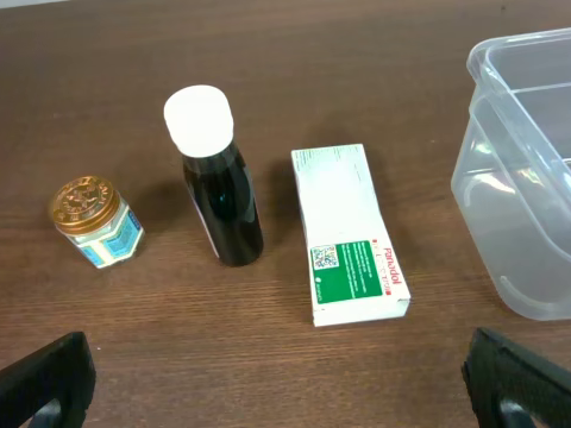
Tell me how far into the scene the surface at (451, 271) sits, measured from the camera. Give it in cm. 23.5 centimetres.
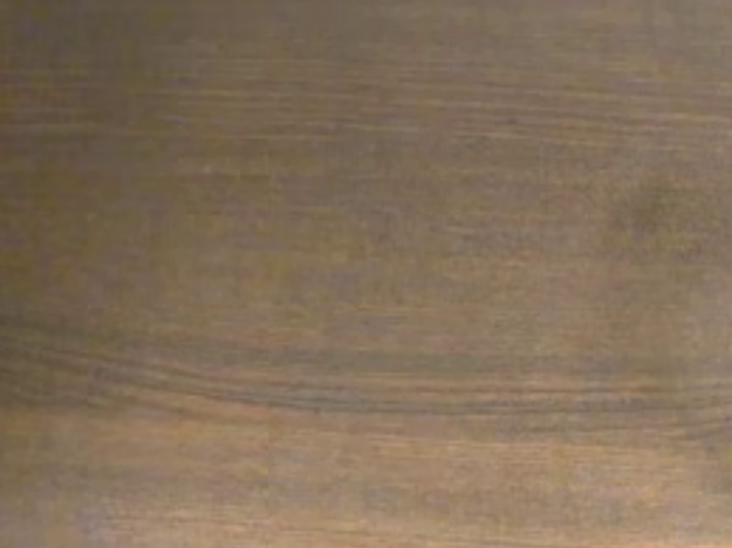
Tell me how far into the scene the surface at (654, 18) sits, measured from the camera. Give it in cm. 55.3 centimetres.
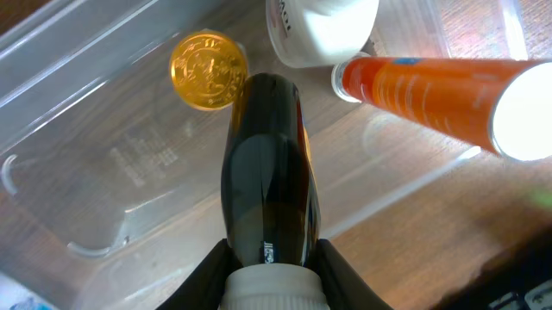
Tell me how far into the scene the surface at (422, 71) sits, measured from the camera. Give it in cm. 10.9 centimetres.
